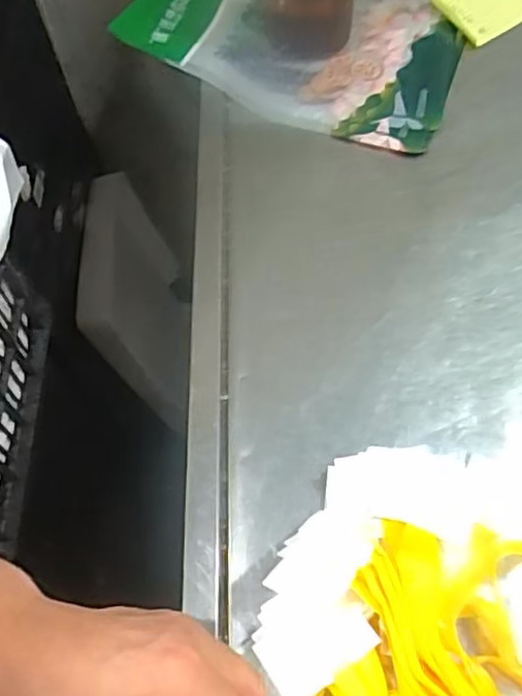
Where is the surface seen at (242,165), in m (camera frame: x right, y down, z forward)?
(-0.015, -0.156, 0.577)

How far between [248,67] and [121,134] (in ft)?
1.73

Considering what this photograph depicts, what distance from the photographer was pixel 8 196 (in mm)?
555

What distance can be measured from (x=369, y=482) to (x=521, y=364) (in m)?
0.15

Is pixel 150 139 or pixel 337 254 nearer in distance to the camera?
pixel 337 254

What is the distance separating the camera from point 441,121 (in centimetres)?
58.0

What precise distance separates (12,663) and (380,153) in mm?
465

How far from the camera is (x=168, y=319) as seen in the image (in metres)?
1.24

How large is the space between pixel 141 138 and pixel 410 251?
0.71m

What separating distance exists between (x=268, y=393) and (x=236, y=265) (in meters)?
0.11

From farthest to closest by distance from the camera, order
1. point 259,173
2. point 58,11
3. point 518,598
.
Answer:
point 58,11
point 259,173
point 518,598

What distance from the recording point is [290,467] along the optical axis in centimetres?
43.2

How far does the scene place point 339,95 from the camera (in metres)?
0.60

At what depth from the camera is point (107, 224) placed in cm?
115.6

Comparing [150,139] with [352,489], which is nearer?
[352,489]

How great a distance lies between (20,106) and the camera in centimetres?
95.4

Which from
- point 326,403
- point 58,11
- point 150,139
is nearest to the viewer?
point 326,403

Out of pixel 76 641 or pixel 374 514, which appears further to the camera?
pixel 374 514

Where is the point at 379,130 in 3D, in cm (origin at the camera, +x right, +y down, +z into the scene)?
(10.3, -18.9, 58.2)

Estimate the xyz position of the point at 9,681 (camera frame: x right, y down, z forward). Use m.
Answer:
(-0.100, 0.133, 0.272)

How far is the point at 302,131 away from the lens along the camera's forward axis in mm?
587

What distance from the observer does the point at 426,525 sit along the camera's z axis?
0.40 metres

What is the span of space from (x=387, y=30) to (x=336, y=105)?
11.7cm
